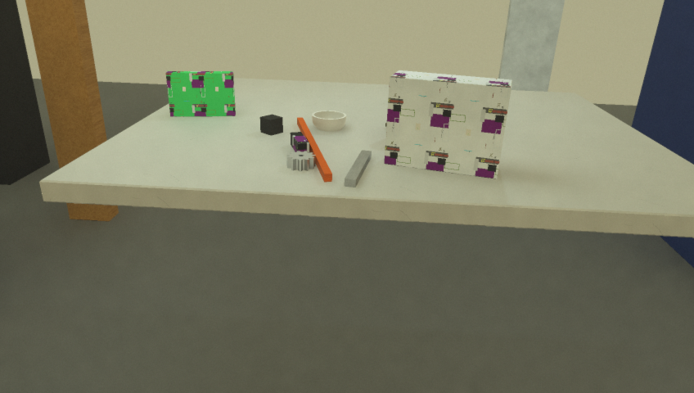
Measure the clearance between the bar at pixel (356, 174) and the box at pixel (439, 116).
0.022 m
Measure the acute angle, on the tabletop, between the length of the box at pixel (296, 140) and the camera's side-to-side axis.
73°
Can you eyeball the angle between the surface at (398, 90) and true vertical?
0°
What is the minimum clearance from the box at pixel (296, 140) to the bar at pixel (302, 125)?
0.004 m
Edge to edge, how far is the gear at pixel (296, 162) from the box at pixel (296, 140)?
0.022 m
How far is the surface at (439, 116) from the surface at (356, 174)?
0.139 m
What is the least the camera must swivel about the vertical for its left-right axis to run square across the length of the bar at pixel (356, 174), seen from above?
11°
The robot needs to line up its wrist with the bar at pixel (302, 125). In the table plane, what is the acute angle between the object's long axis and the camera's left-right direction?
78°
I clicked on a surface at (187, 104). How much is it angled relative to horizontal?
90°
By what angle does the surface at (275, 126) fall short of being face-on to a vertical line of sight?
90°
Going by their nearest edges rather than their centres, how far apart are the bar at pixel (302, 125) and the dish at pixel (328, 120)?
0.013 m
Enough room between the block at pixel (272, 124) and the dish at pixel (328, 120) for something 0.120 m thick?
no
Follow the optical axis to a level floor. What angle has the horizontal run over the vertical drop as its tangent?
67°
